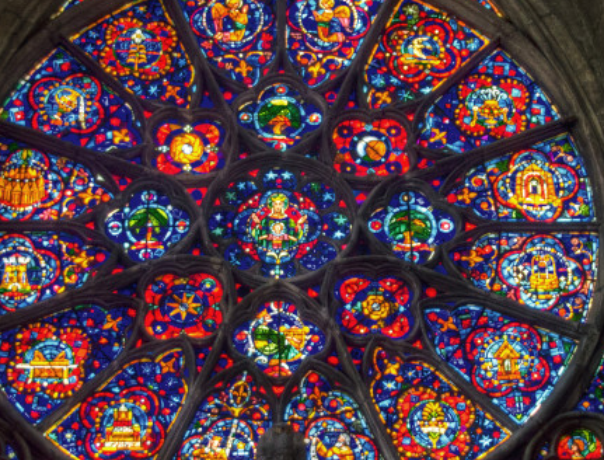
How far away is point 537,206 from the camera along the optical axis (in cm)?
1199

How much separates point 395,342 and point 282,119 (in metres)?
2.04

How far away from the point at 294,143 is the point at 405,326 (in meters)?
1.69

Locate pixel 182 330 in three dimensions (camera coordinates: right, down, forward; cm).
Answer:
(-84, 71, 1139)

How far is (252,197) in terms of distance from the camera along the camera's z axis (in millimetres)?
11938

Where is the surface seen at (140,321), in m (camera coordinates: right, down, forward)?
(-1.13, 0.64, 11.33)

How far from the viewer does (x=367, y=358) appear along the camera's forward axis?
11.3 metres

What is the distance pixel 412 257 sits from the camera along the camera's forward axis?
38.5 ft

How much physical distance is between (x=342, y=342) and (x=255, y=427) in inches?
33.3

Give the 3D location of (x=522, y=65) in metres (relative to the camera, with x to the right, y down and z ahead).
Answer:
(1.70, -1.28, 12.53)

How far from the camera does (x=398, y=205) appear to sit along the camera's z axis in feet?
39.2

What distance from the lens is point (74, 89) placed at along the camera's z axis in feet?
40.5

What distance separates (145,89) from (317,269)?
206cm

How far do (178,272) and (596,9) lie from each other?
3677 mm

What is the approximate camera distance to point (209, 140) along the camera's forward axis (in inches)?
479

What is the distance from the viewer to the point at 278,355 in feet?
37.2

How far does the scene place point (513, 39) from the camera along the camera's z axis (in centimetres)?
1254

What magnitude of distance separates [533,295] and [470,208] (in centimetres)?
82
